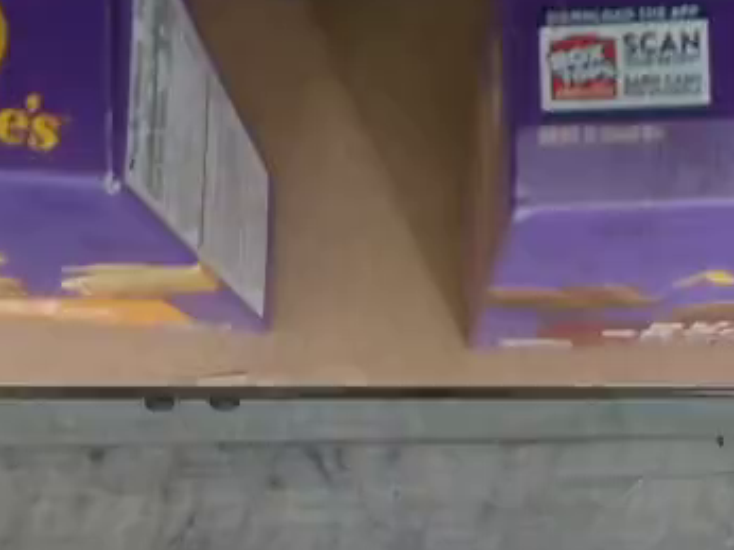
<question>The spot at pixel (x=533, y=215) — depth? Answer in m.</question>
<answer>0.190</answer>
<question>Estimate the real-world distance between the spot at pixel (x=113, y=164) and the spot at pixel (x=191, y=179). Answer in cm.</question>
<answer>5.9</answer>
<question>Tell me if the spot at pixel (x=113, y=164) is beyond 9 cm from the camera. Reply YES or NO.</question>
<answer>YES</answer>
